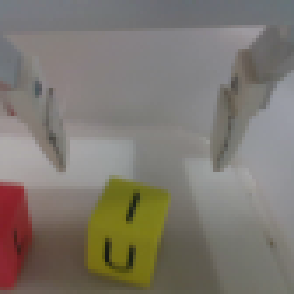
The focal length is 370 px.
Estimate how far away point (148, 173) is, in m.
0.260
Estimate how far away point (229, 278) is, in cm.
20.5
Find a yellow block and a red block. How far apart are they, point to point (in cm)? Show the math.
Yellow block: pixel (127, 229), depth ≈ 17.5 cm
Red block: pixel (12, 225), depth ≈ 17.0 cm
Difference in the image plane ≈ 5.3 cm
Depth difference = 17.5 − 17.0 = 0.5 cm
Total distance = √(difference in the image plane² + depth difference²) = √(5.3² + 0.5²) = 5.3 cm
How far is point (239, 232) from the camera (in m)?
0.230
